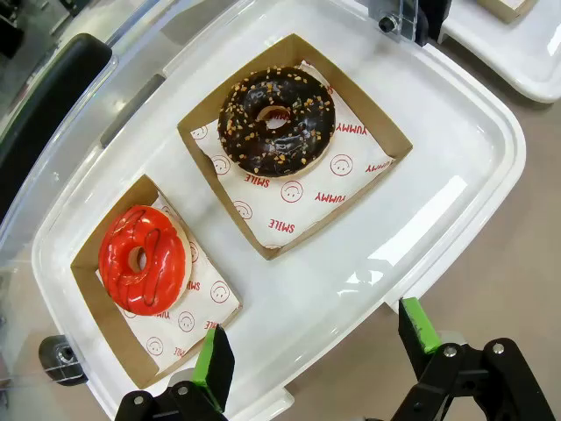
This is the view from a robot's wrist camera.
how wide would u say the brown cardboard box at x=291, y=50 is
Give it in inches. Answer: 5.4 inches
